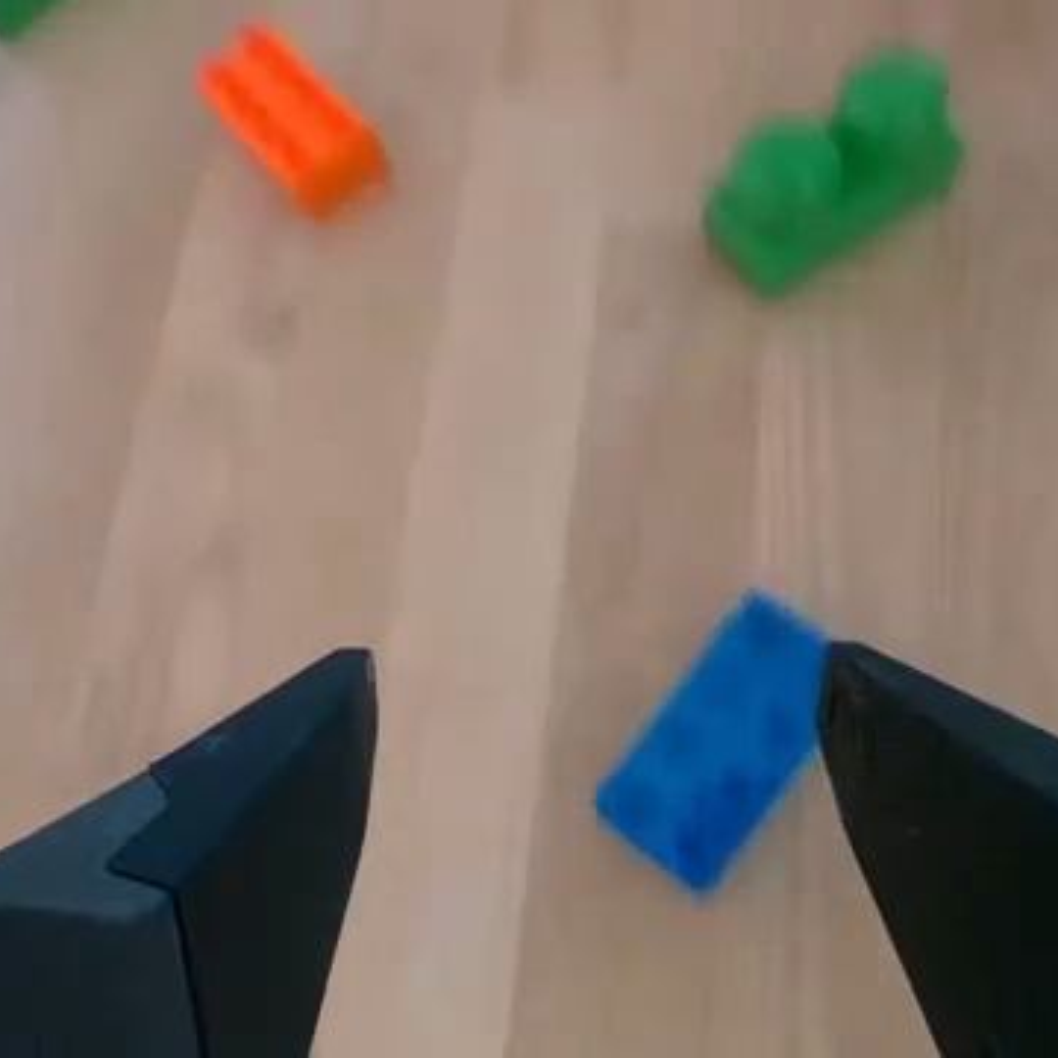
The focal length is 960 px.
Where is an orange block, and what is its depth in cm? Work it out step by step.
Position in the image: (304, 130)
Endpoints: (257, 157), (330, 89)
Size in the image = sqrt((330 - 257)**2 + (157 - 89)**2) = 100 px
Actual size ~ 3.1 cm
Depth = focal length * actual size / size in the image = 960 * 3.1 / 100 = 29.8 cm
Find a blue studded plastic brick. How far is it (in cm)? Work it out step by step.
Position in the image: (689, 794)
Endpoints: (644, 854), (812, 627)
Size in the image = sqrt((812 - 644)**2 + (854 - 627)**2) = 282 px
Actual size ~ 6.5 cm
Depth = focal length * actual size / size in the image = 960 * 6.5 / 282 = 22.1 cm
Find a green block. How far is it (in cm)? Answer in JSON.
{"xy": [827, 177], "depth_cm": 23.8}
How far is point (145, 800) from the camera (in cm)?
6.9
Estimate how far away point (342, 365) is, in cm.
29.0
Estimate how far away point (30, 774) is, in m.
0.274
